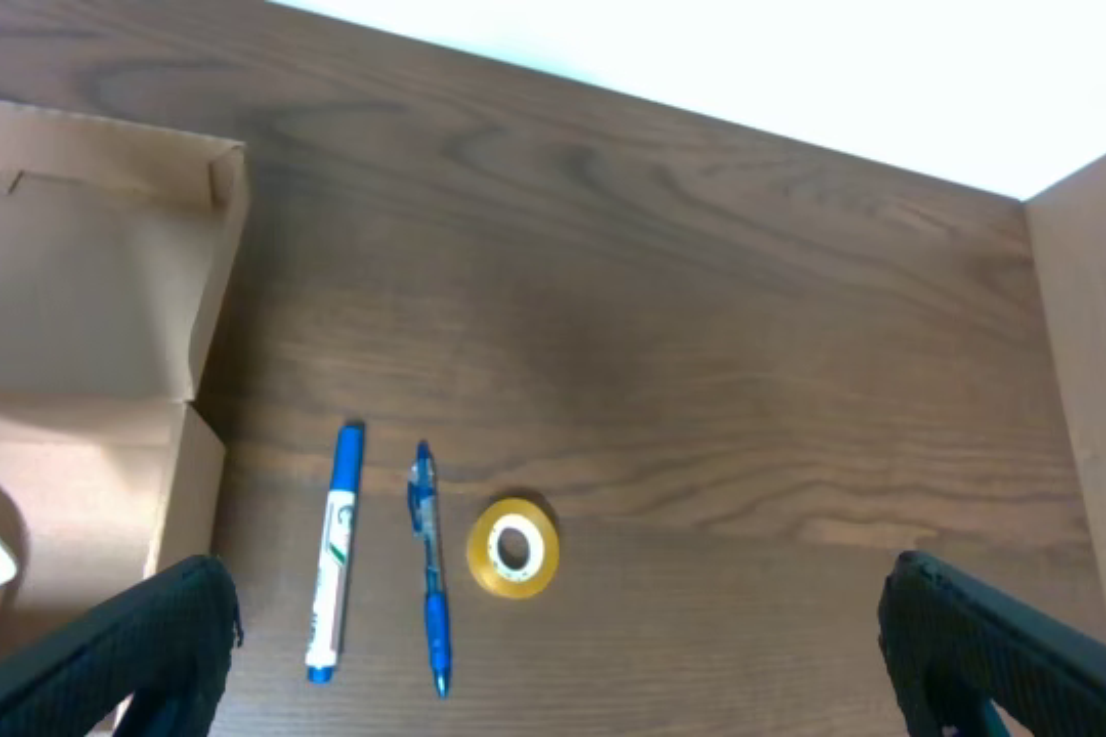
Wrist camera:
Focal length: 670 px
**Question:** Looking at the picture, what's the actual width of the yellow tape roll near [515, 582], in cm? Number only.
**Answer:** 5.4

